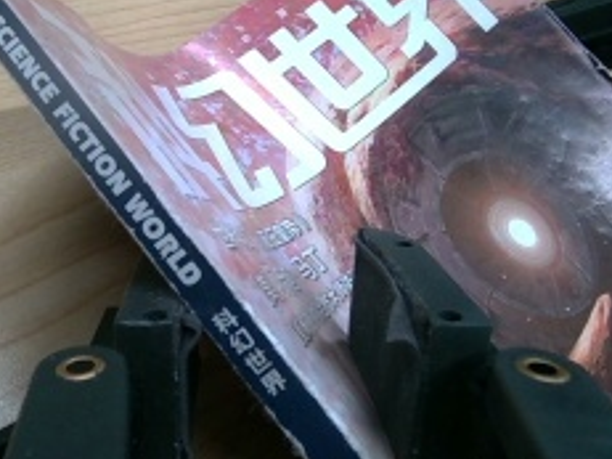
Q1. For this photo, is the spot at 165,75 or the spot at 35,54 closer to the camera? Tell me briefly.
A1. That's the spot at 35,54.

Q2. Please estimate how far the cover at pixel 454,152 lies from the spot at 385,173. In centimetres, please. Tell me briefly.
A2. approx 2.3 centimeters

Q3. What's the distance to the cover at pixel 454,152 from the camera position? In centimetres, please. Tell me briefly.
A3. 17.7 centimeters.

Q4. How much farther off is the spot at 480,181 than the spot at 279,383? In centimetres, please. Tell me briefly.
A4. 10.2 centimeters more distance.

Q5. does the spot at 552,306 sit closer to the lens than the spot at 478,70 does
Return a boolean.
A5. True

Q6. quick q: the spot at 385,173 under 8 centimeters from the cam? Return a boolean.
A6. False

Q7. Any idea how far the spot at 552,306 is from the spot at 279,383? In centimetres, please. Tell me briefly.
A7. Looks like 10.4 centimeters.

